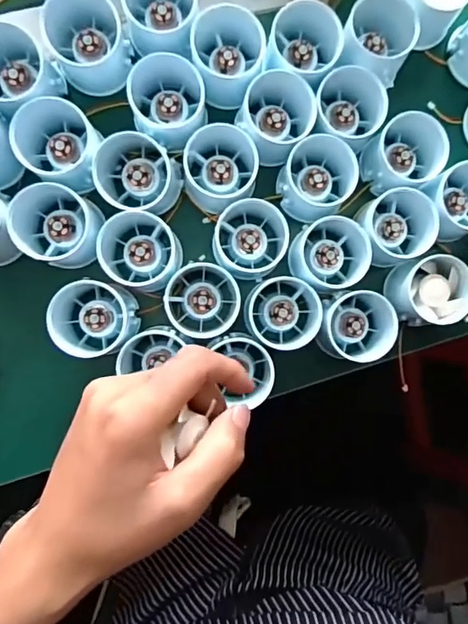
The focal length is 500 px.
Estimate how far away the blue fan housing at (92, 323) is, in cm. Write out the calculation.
Edge pixels: (45, 318), (140, 318)
True size ~ 6.7 cm
Size in the image = 140 - 45 = 95 px
Depth = focal length * true size / size in the image = 500 * 6.7 / 95 = 35.3 cm
